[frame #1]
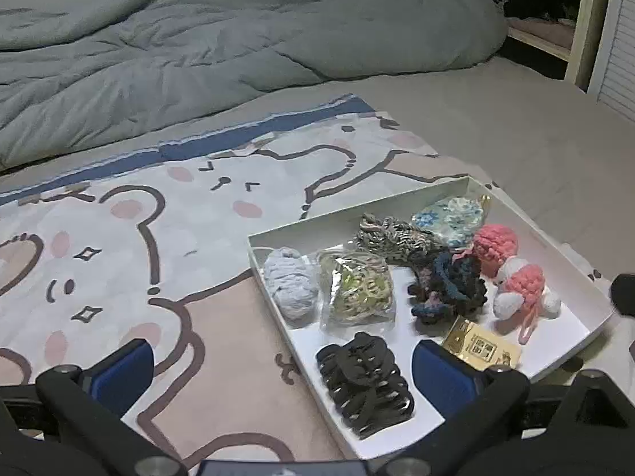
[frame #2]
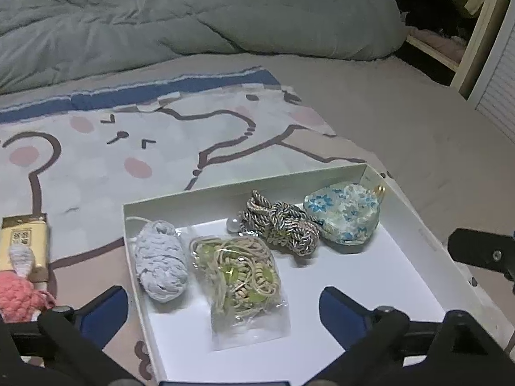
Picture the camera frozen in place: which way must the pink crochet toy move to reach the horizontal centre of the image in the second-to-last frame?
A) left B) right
A
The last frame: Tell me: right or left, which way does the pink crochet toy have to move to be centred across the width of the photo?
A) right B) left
A
